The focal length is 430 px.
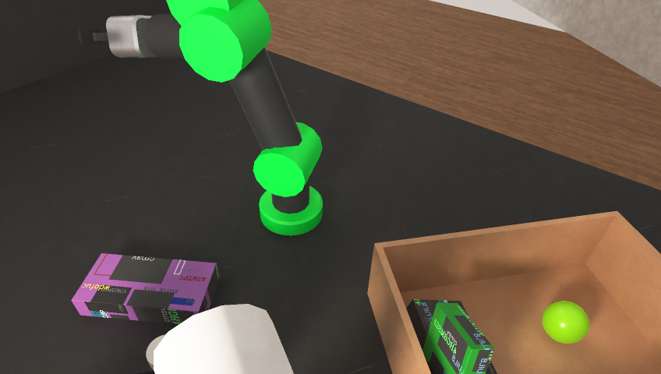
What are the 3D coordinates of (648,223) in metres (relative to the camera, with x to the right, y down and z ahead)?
(0.619, 0.070, 0.834)

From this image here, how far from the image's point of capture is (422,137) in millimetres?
1040

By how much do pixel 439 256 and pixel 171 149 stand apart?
2.127 ft

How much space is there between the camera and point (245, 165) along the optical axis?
93.8 cm

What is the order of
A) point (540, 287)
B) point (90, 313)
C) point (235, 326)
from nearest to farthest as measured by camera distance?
1. point (235, 326)
2. point (90, 313)
3. point (540, 287)

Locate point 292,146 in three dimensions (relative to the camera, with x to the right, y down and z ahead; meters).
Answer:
(-0.061, -0.066, 0.696)

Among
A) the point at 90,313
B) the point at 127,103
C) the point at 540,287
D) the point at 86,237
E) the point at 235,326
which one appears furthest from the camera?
the point at 127,103

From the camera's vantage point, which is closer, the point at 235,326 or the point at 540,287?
the point at 235,326

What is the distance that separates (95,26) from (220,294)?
3.361 feet

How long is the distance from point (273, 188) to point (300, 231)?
0.335ft

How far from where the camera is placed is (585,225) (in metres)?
0.673

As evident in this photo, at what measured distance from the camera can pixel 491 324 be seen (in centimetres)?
65.2

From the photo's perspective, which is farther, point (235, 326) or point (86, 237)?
point (86, 237)

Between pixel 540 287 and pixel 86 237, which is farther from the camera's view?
pixel 86 237

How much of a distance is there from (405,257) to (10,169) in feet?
2.772

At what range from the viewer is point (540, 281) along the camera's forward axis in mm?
716

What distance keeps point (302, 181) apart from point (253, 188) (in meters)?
0.215

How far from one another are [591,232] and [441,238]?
264 mm

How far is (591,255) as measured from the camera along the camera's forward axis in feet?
2.401

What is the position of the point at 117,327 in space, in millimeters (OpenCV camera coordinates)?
(-315, 208, 635)

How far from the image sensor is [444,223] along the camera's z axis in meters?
0.819

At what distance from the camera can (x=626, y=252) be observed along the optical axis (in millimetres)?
660

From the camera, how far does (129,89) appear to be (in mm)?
1181
